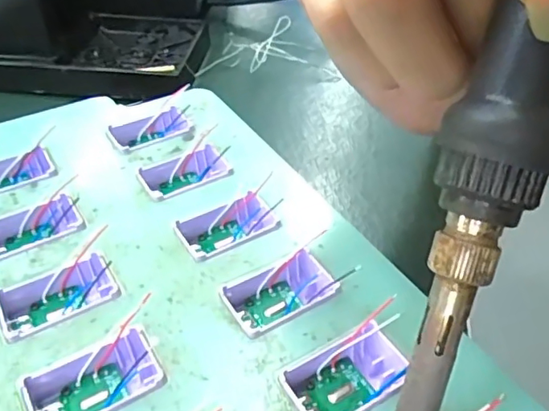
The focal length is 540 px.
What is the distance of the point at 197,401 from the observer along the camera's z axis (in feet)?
0.431

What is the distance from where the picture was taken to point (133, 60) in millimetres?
304

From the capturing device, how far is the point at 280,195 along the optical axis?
0.188 metres

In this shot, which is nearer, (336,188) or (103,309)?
(103,309)

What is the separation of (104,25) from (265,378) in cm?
26.8

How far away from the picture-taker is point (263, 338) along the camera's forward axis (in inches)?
5.72

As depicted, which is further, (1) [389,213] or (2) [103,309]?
(1) [389,213]

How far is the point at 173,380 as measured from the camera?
0.444ft

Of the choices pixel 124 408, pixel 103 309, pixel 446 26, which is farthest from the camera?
pixel 103 309

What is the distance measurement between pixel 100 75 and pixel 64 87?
0.023 meters

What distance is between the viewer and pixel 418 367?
11.3 centimetres

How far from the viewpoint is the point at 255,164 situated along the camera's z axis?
201 mm

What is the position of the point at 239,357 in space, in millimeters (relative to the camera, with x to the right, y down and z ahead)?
(-9, 40, 141)

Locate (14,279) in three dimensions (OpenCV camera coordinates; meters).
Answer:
(-0.076, 0.022, 0.158)

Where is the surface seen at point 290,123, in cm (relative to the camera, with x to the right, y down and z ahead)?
(0.8, -4.2, 27.4)

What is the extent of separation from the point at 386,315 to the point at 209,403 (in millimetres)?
52

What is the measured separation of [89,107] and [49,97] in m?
0.084

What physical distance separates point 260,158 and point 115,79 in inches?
4.63

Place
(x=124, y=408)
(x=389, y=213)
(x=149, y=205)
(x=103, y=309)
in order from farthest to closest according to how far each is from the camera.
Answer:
(x=389, y=213), (x=149, y=205), (x=103, y=309), (x=124, y=408)

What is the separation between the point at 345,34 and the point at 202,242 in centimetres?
9.0

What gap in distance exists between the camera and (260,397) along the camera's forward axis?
13.2 cm

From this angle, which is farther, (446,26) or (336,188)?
(336,188)

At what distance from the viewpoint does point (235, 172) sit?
19.6 centimetres
